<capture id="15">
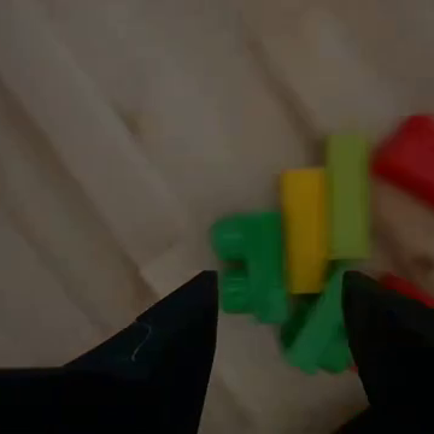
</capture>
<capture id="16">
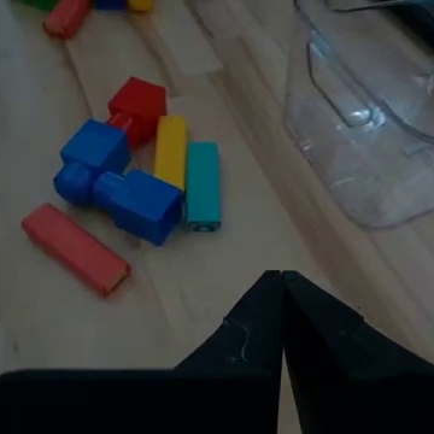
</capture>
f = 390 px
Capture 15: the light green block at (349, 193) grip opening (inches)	0.9
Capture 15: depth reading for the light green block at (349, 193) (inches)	9.0
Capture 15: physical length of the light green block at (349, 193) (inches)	2.9
